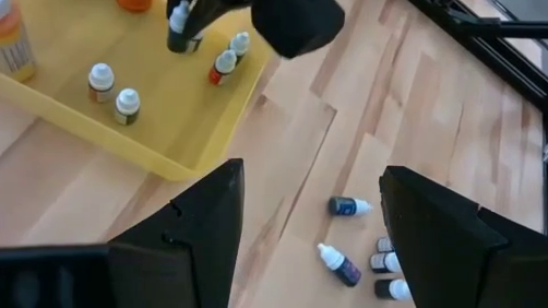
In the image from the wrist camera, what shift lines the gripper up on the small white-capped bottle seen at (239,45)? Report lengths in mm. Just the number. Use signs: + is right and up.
(-56, 0)
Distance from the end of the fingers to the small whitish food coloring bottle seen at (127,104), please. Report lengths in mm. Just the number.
215
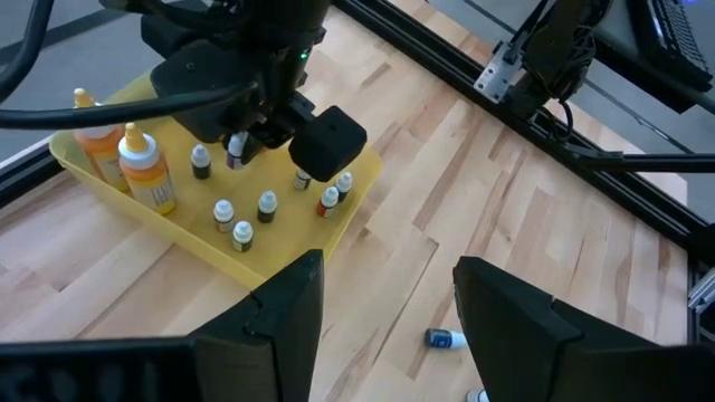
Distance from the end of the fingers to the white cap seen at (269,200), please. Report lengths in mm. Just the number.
271
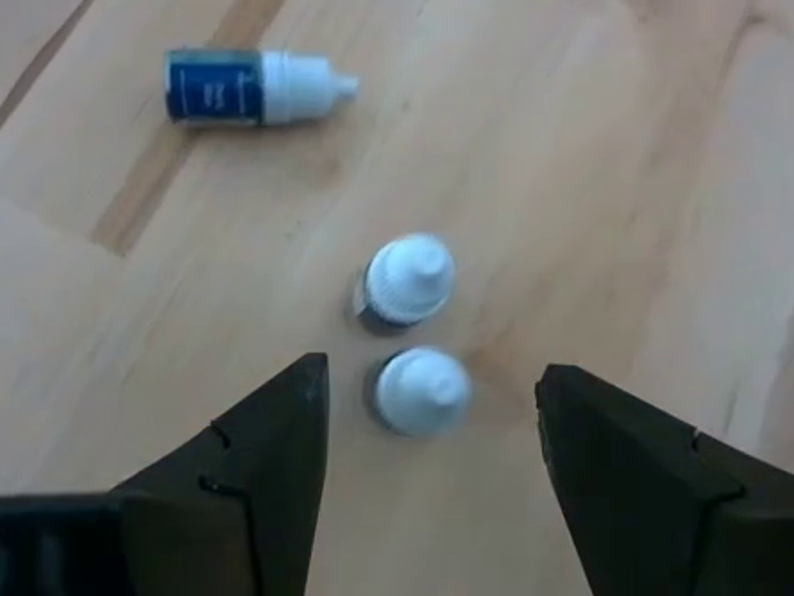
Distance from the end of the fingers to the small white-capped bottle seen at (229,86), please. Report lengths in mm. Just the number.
87
